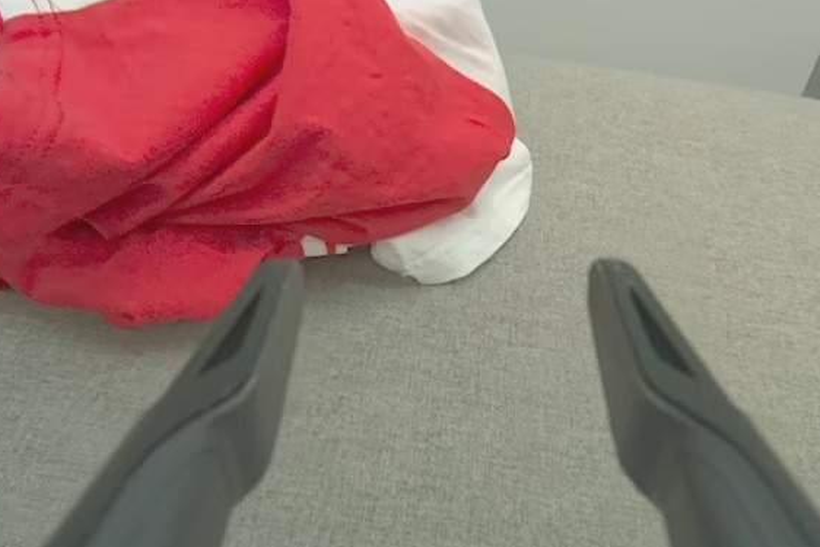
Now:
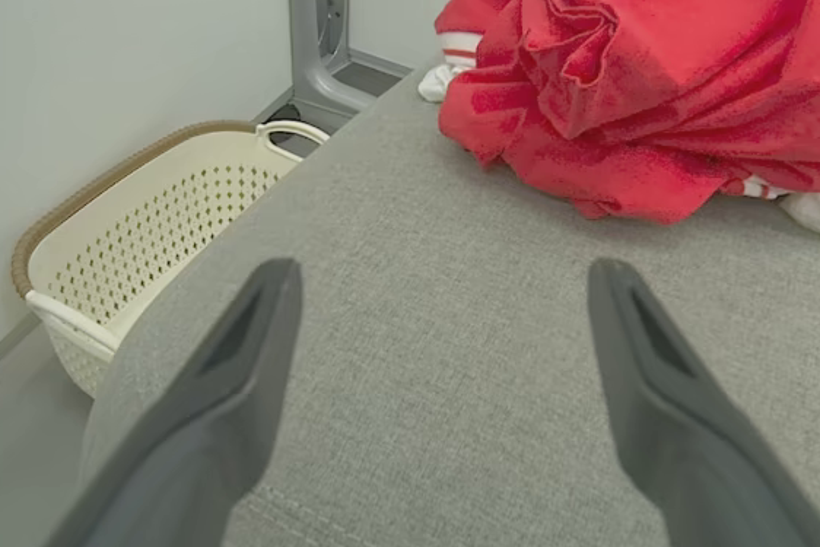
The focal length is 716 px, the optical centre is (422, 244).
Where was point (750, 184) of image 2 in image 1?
[309, 243]
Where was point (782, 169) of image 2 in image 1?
[331, 224]
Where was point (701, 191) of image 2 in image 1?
[237, 271]
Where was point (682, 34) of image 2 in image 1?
[153, 88]
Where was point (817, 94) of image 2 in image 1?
[321, 136]
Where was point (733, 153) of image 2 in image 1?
[262, 219]
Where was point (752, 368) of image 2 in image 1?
[314, 490]
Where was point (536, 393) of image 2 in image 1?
out of view
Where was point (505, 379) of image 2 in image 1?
out of view
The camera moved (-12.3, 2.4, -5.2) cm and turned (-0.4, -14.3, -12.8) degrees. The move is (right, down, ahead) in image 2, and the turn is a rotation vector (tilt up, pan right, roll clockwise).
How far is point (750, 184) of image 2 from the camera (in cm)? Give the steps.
Match in image 1: (309, 243)
Lens distortion: small
Without the rotation = (309, 243) rotated by (0.4, 14.3, 12.8) degrees = (491, 233)
Parallax in x = 491 - 750 = -259 px
Pixels from centre = 491 - 422 = 69 px
Depth = (focal length * move right - pixels from centre * move ahead) / parallax = (716 * (-12.3) - 69 * (-5.2)) / (-259) = (-8806.8 - (-358.8)) / (-259) = -8448 / (-259) = 32.6 cm
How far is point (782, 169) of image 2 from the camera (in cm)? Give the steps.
Match in image 1: (331, 224)
Lens distortion: small
Without the rotation = (331, 224) rotated by (0.4, 14.3, 12.8) degrees = (516, 219)
Parallax in x = 516 - 782 = -266 px
Pixels from centre = 516 - 422 = 94 px
Depth = (focal length * move right - pixels from centre * move ahead) / parallax = (716 * (-12.3) - 94 * (-5.2)) / (-266) = (-8806.8 - (-488.8)) / (-266) = -8318 / (-266) = 31.3 cm
